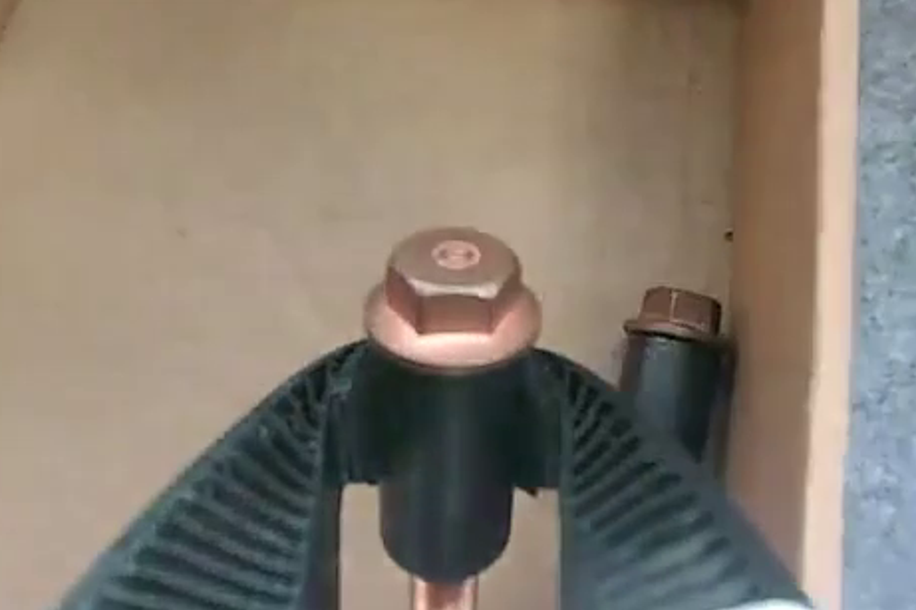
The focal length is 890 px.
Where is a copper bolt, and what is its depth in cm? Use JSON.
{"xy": [672, 310], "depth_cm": 16.6}
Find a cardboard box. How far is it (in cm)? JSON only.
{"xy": [213, 62], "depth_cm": 20.7}
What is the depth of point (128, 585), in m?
0.08
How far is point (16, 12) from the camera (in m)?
0.21
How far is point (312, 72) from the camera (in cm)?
20.4
